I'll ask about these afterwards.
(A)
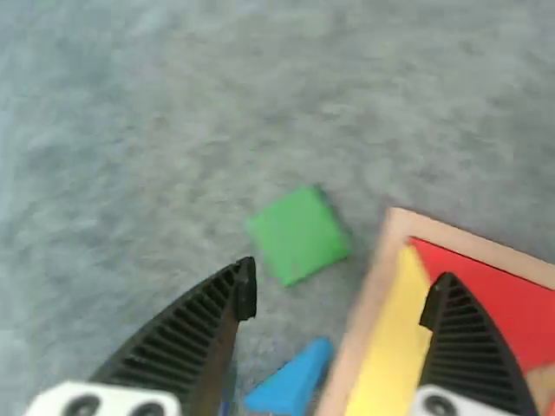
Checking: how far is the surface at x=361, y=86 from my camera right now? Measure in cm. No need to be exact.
Approx. 21cm.
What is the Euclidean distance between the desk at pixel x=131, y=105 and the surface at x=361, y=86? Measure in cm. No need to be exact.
Approx. 13cm.
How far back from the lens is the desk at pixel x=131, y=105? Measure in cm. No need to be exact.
Approx. 22cm.
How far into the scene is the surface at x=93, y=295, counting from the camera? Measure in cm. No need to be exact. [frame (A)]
Approx. 21cm.
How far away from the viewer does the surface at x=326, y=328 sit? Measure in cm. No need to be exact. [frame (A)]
Approx. 20cm.
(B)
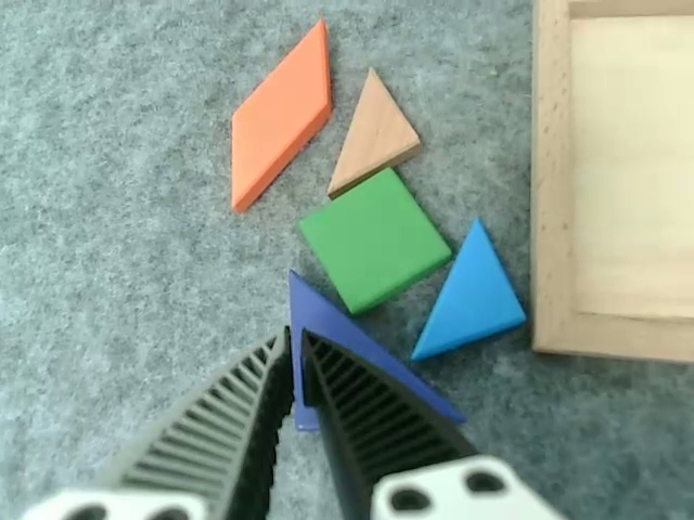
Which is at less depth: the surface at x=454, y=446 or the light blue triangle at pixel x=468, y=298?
The surface at x=454, y=446.
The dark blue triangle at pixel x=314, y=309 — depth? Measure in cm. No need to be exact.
Approx. 14cm.
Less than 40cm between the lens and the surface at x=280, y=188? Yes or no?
Yes.
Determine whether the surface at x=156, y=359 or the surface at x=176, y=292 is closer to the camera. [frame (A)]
The surface at x=156, y=359.
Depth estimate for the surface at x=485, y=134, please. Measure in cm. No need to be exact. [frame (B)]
Approx. 16cm.
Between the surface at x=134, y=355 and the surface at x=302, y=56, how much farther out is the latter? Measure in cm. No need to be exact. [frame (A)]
Approx. 13cm.
